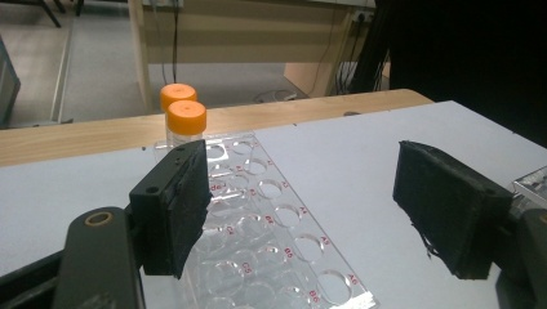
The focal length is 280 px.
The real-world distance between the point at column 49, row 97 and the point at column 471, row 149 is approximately 2.02 meters.
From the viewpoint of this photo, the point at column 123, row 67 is 2.09 meters away.
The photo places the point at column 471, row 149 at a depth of 0.42 meters.
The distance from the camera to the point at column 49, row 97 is 1.61 meters.
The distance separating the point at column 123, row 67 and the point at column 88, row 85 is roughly 0.37 meters.
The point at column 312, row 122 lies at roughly 0.41 meters from the camera.
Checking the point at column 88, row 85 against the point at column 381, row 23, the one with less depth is the point at column 381, row 23.
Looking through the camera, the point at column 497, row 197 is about 0.07 meters away.
